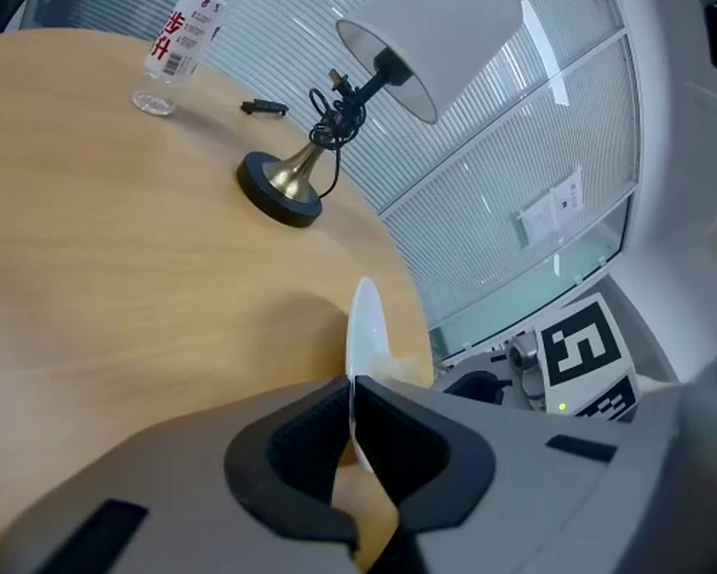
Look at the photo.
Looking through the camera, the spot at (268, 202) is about 0.234 metres away.
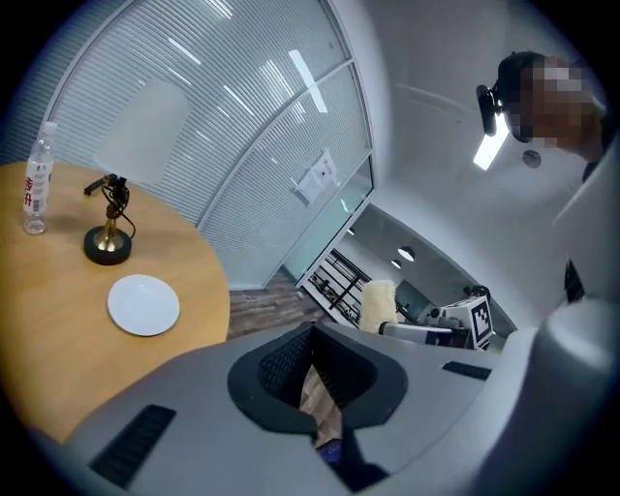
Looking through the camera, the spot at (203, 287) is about 0.375 metres away.
